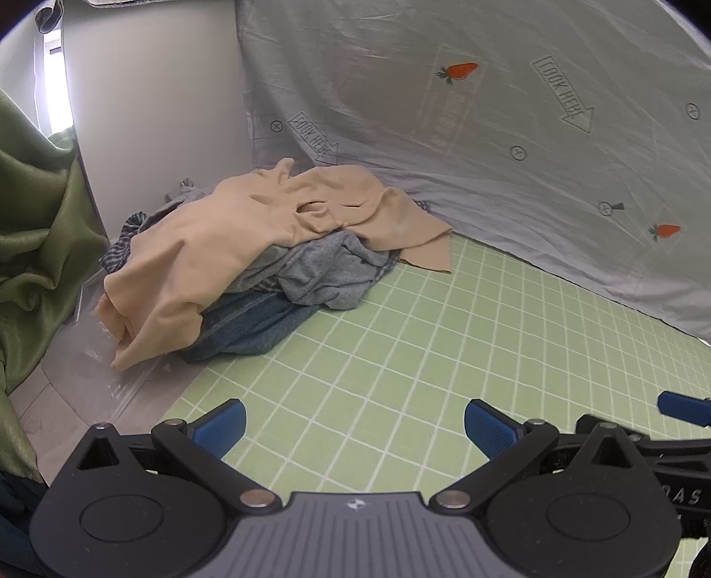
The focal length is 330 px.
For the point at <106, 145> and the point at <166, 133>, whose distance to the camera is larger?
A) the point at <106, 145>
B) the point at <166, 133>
B
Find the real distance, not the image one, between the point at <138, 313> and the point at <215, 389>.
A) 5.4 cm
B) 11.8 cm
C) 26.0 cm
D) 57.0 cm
B
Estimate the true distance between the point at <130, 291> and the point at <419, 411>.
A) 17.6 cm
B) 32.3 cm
B
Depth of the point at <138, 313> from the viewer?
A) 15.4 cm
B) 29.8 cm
B
